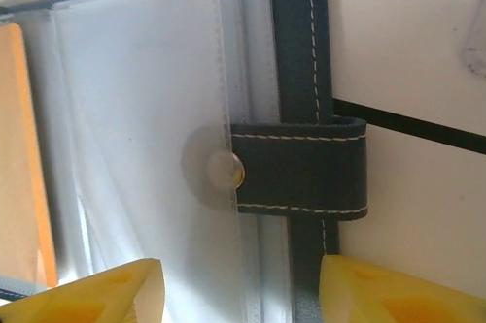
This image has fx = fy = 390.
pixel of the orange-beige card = column 5, row 142
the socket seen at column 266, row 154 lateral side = not in this picture
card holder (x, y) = column 301, row 45
